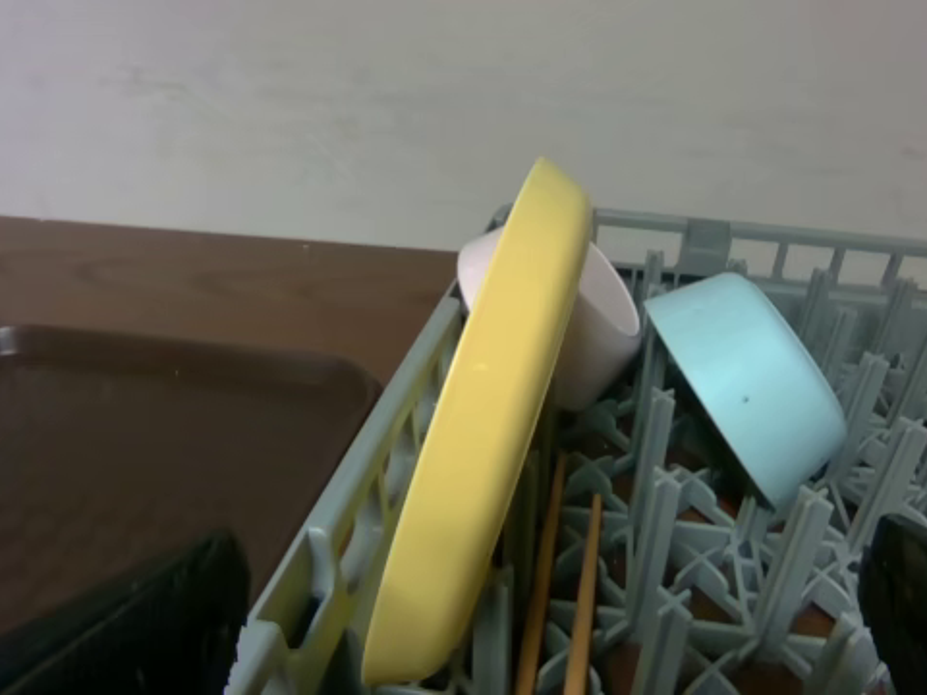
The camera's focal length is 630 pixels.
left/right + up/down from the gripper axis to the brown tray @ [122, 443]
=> left: 24.4 cm / down: 12.9 cm
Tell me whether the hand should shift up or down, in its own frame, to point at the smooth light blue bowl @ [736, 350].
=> down
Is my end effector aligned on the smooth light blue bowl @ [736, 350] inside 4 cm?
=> no
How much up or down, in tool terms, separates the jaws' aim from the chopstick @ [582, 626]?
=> down: 12.9 cm
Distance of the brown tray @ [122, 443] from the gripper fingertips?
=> 35.8 cm
